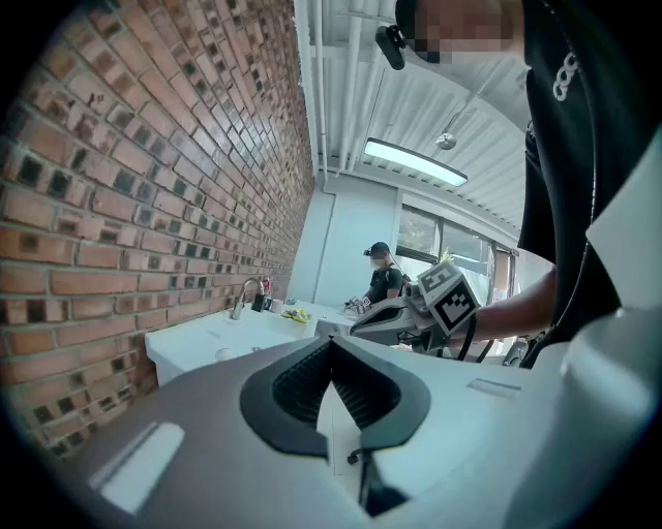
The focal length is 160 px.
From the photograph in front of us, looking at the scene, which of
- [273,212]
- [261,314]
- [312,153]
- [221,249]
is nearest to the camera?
[221,249]

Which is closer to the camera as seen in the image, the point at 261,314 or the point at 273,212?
the point at 261,314

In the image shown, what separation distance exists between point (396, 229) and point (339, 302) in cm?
136.2

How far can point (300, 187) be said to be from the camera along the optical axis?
63.88 inches

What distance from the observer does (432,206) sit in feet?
7.652

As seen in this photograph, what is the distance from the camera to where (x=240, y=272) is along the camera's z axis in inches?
33.80

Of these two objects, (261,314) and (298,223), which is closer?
(261,314)

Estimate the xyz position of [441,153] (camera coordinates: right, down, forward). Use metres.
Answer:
(1.423, -1.391, 1.546)

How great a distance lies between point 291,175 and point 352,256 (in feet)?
4.420

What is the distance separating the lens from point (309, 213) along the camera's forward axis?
7.401ft

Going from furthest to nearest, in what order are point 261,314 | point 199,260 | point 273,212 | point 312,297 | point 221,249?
point 312,297 → point 273,212 → point 261,314 → point 221,249 → point 199,260

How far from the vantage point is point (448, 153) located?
1497mm

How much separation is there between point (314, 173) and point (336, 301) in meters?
1.852

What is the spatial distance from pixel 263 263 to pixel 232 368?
1.206m

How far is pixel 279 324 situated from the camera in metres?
0.993

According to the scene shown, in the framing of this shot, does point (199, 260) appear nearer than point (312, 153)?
Yes

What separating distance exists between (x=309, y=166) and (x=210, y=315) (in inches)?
72.36

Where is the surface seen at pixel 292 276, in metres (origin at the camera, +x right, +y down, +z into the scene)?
(-0.550, 0.224, 2.178)

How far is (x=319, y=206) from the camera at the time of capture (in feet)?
7.443

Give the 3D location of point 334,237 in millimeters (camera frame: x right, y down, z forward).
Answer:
(51, -338, 2228)

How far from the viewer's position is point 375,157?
2049mm

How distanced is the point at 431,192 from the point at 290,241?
235.6 centimetres

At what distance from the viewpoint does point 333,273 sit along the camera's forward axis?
2.187 m
